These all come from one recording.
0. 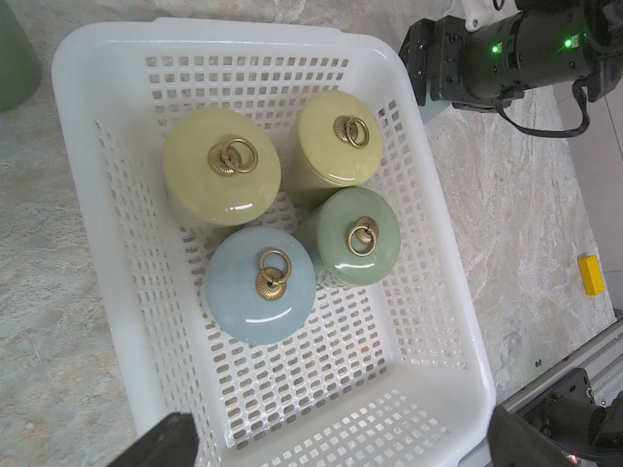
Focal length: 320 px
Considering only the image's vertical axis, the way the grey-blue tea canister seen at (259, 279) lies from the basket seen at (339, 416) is up.
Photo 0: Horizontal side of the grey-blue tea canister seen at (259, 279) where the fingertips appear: right
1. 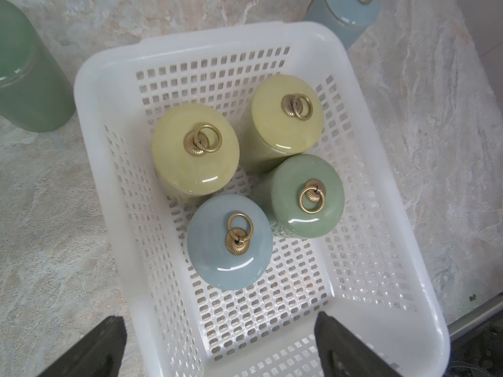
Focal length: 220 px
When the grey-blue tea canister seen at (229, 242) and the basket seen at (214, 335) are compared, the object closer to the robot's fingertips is the grey-blue tea canister.
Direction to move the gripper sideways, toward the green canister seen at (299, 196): right.
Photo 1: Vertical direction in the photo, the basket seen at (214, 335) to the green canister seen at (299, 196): up.
